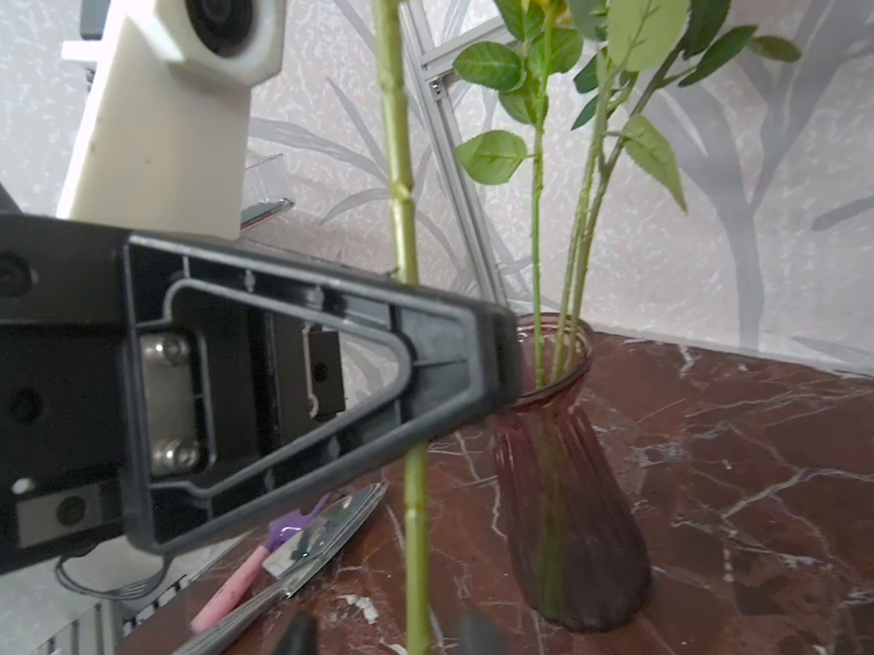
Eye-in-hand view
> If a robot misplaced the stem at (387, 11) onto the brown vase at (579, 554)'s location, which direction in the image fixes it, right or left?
left
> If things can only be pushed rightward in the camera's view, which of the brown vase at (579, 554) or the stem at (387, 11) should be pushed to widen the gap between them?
the brown vase
